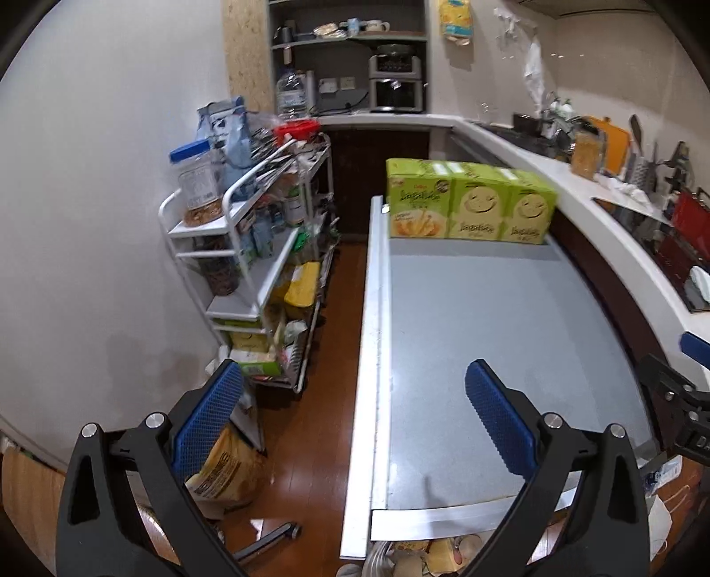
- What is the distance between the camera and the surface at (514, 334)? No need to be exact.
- ~29 centimetres
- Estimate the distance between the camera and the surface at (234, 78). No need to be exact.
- ~74 centimetres
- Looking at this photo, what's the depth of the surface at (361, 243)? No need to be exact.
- ~174 centimetres
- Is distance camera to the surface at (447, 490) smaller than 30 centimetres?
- Yes
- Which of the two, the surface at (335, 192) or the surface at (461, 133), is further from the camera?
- The surface at (335, 192)
